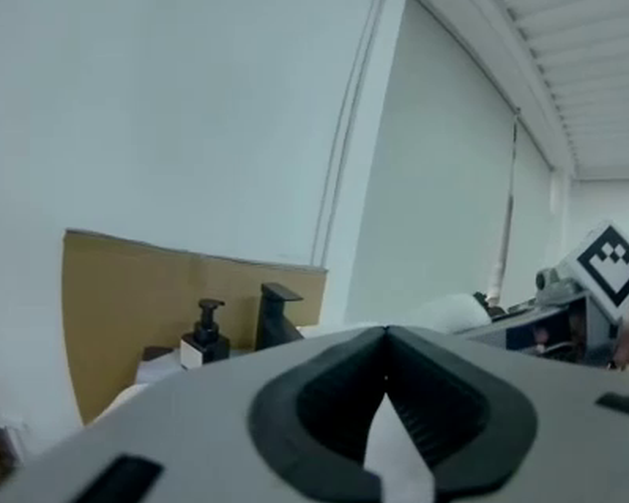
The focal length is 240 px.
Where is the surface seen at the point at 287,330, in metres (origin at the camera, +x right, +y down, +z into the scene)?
(-0.051, 0.143, 0.444)

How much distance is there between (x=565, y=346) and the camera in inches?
4.80

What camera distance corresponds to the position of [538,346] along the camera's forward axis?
13.3 centimetres

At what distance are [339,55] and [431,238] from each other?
961 mm

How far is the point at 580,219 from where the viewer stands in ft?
6.77

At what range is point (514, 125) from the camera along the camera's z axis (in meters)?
1.49

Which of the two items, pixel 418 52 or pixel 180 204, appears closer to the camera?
pixel 180 204

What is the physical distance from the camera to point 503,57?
1.01 metres

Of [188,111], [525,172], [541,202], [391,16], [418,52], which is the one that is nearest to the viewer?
[188,111]

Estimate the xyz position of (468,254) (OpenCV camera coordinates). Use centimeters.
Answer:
(101.1, 5.2, 136.0)

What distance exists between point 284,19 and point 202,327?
2.513 feet

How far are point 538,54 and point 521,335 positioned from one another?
7.967ft

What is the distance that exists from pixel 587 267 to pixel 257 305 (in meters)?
0.59

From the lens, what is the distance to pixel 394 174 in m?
0.96

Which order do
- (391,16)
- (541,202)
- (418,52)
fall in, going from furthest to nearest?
(541,202) → (418,52) → (391,16)

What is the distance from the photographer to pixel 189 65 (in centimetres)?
44.1

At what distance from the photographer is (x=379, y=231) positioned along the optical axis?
3.180 ft

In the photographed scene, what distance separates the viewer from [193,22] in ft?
1.35

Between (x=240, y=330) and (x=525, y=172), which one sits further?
(x=525, y=172)

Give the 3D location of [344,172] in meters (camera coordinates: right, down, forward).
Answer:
(0.076, -0.216, 0.626)

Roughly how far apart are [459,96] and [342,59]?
102.9 centimetres

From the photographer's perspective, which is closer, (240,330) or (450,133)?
(240,330)

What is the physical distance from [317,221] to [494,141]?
1678 millimetres
